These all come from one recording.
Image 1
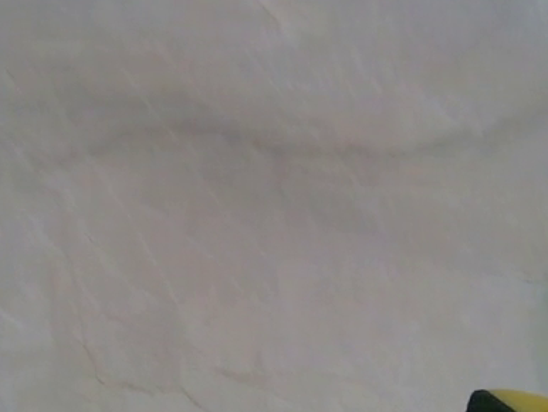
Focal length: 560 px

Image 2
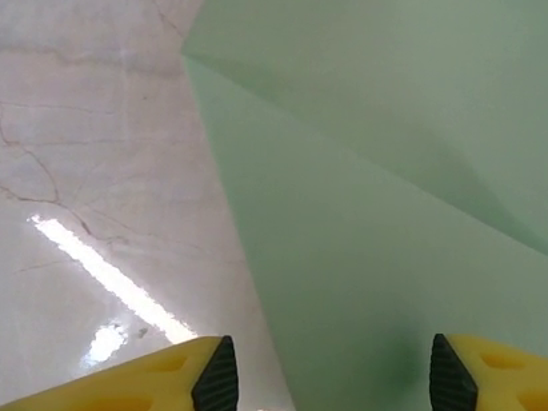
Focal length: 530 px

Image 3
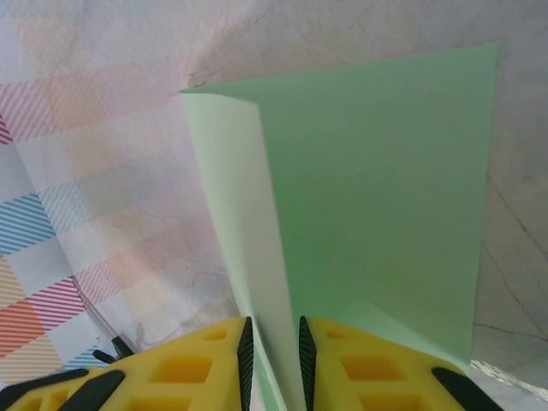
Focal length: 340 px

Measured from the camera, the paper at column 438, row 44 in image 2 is 11.2 centimetres away.
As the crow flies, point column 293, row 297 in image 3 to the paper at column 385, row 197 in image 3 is 5.9 centimetres.
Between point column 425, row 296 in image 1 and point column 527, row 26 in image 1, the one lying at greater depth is point column 527, row 26 in image 1.
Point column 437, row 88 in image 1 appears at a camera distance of 29.4 centimetres.
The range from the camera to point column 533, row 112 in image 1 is 30.3 centimetres.
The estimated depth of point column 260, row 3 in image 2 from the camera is 11.9 centimetres.
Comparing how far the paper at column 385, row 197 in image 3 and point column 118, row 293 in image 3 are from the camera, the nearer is the paper at column 385, row 197 in image 3.
